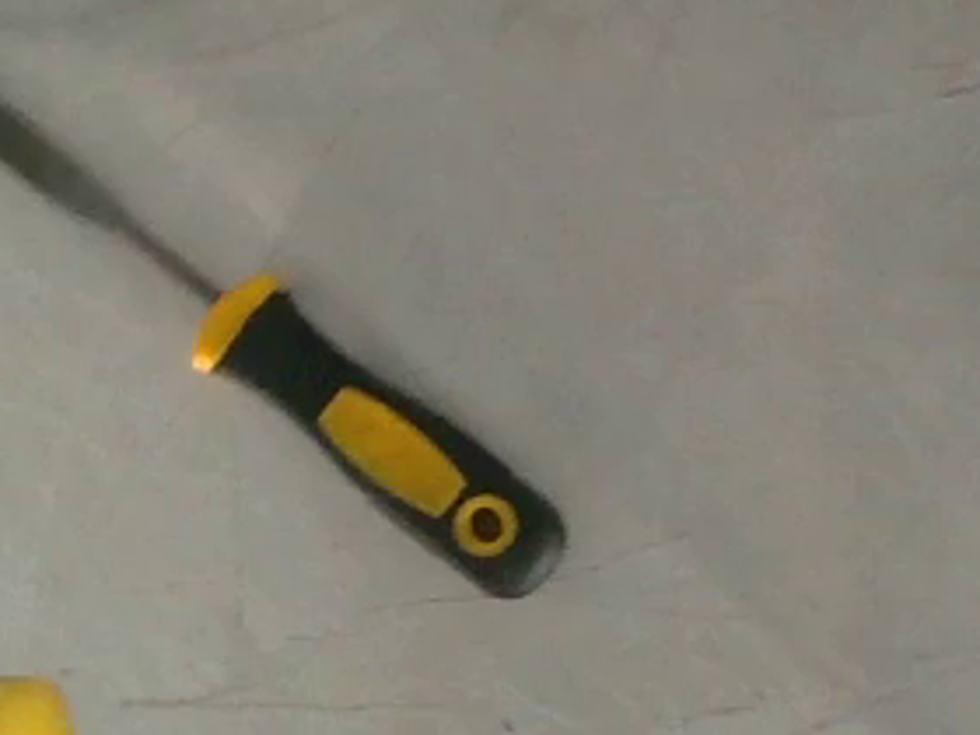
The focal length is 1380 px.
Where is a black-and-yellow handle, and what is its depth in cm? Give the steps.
Position in the image: (446, 488)
Edge pixels: (214, 306), (552, 567)
Size in the image = √((552 - 214)² + (567 - 306)²) = 427 px
Real size ≈ 6.1 cm
Distance = focal length × real size / size in the image = 1380 × 6.1 / 427 = 19.7 cm
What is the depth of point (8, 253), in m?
0.21
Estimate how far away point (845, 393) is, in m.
0.20
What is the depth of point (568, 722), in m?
0.20
